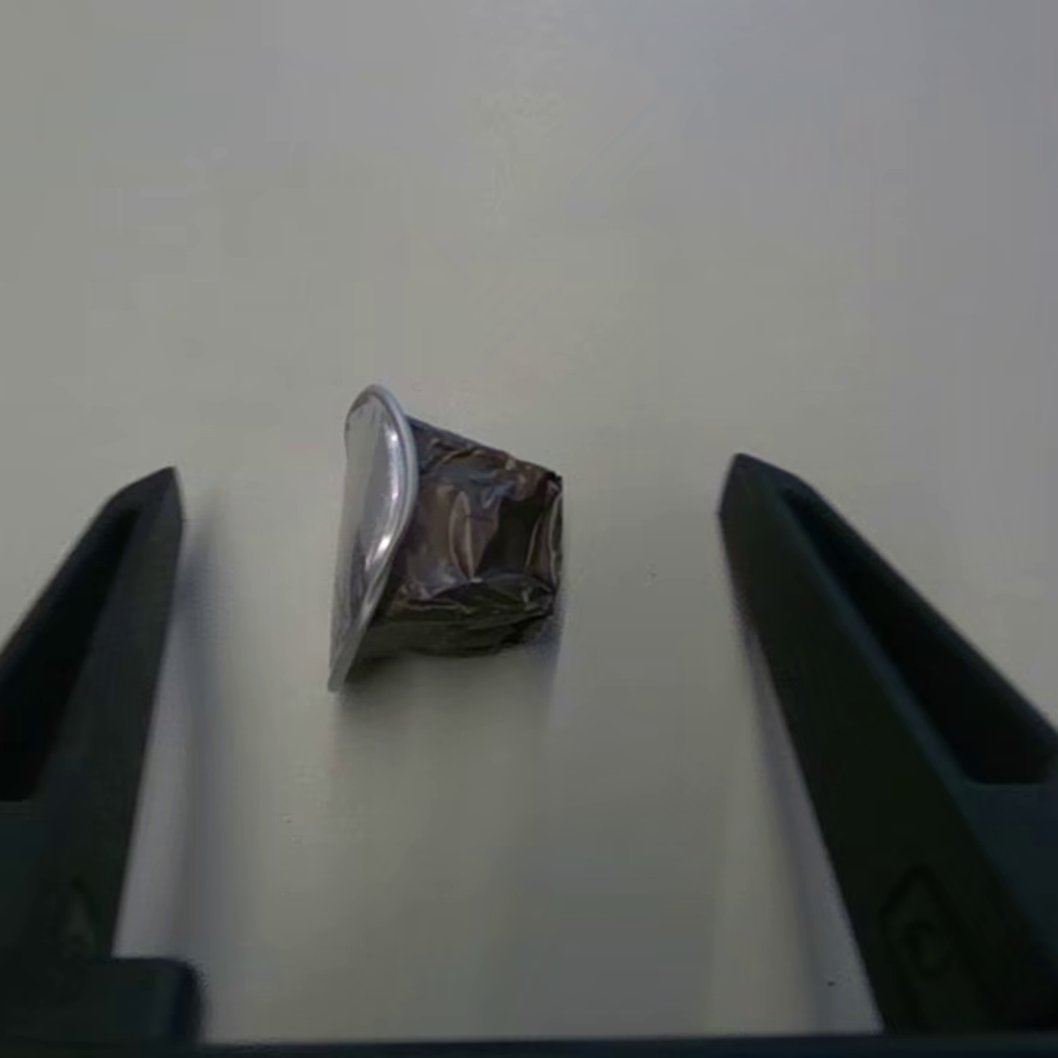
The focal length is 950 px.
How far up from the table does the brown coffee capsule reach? approximately 26 mm
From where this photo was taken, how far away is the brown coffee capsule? approximately 108 mm
